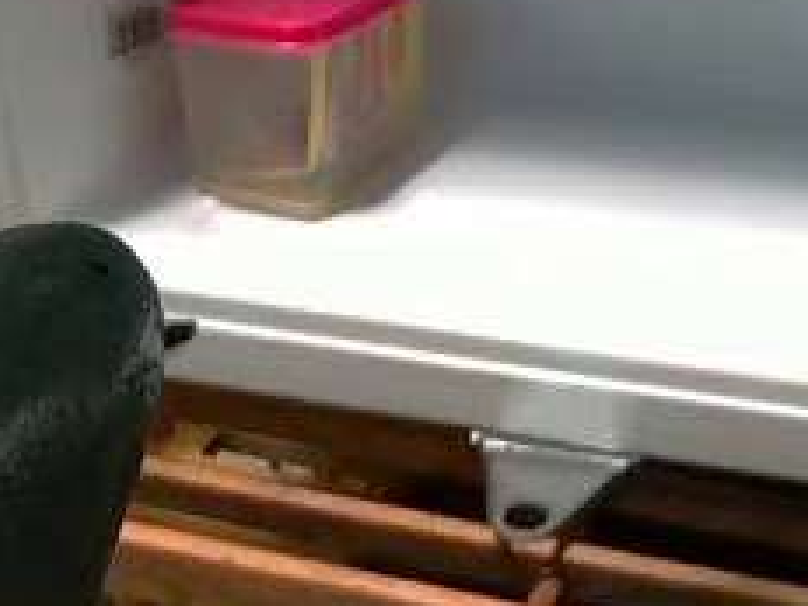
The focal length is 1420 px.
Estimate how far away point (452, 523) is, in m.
0.39
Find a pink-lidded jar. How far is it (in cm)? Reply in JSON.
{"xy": [302, 50], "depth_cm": 44.2}
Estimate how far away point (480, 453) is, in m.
0.42
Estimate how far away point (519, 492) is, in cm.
39.2
